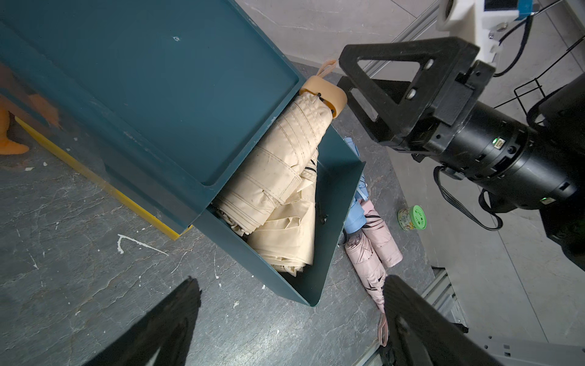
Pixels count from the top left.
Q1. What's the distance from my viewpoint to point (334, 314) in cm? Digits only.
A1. 42.3

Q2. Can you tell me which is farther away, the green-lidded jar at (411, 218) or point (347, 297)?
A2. green-lidded jar at (411, 218)

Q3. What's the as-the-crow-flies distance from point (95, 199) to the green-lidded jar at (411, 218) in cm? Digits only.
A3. 72.1

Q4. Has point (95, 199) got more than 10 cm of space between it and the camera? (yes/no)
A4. yes

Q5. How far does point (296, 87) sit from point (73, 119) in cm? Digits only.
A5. 18.0

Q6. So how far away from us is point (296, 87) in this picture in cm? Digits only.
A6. 22.5

